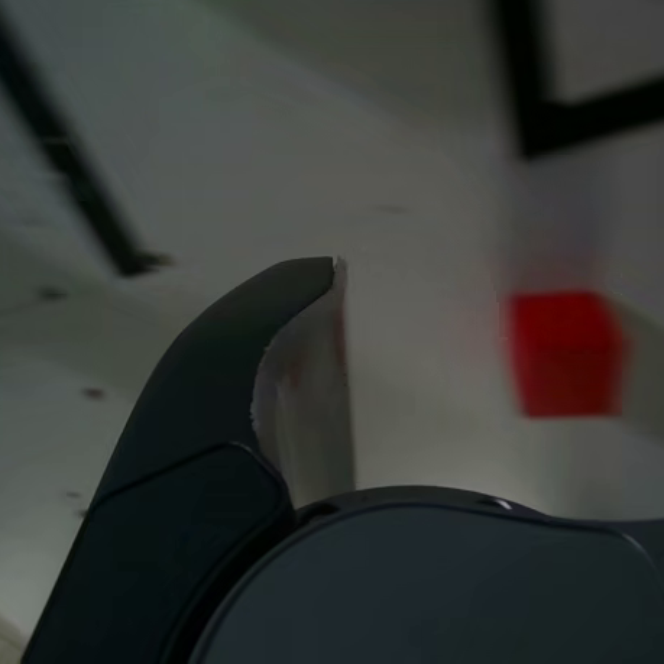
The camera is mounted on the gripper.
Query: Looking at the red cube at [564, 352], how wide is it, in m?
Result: Looks like 0.047 m.
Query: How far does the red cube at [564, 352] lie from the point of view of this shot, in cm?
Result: Close to 21.8 cm.
